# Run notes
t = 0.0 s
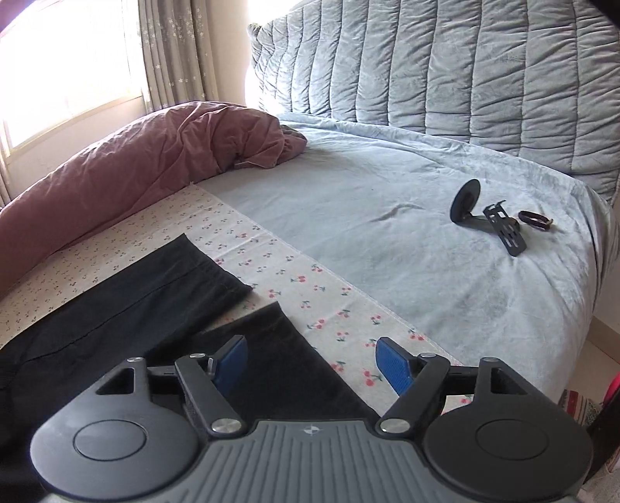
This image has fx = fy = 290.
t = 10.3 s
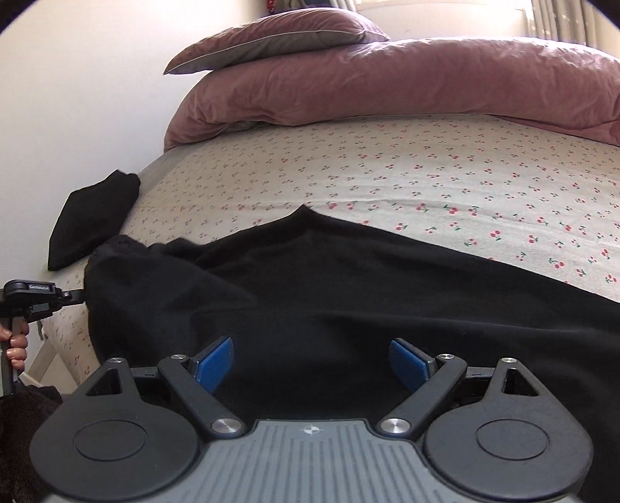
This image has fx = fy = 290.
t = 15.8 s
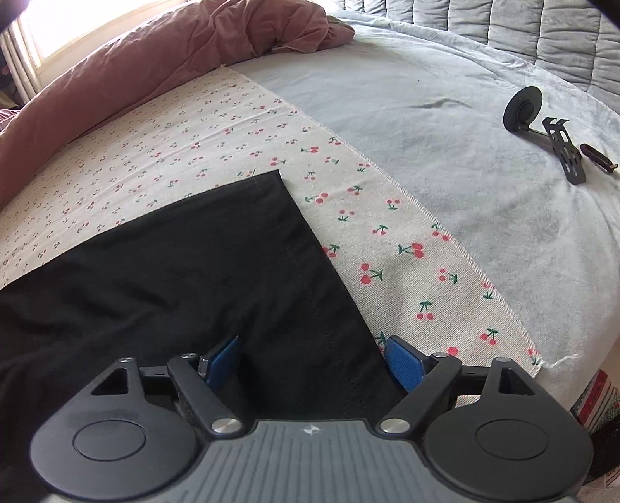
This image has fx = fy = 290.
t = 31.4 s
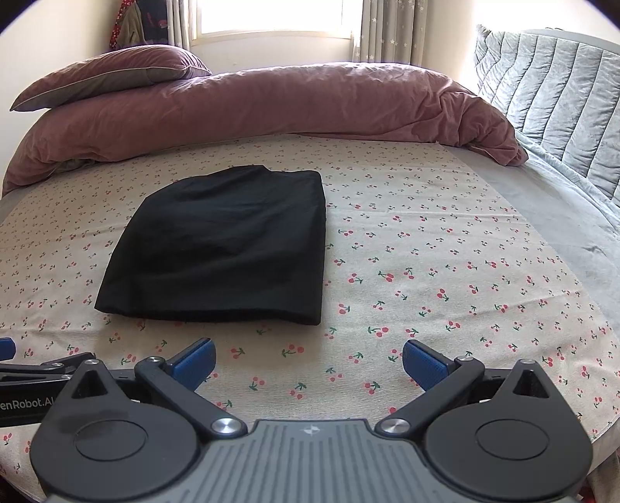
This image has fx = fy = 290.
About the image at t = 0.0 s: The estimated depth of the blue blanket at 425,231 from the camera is 393 mm.
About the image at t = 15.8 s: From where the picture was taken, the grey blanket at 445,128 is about 276 mm away.
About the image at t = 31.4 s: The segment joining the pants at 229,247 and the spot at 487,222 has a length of 402 mm.
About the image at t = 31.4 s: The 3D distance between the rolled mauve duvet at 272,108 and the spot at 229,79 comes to 138 mm.
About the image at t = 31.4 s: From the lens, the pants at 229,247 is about 292 mm away.
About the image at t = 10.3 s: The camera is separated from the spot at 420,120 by 528 mm.
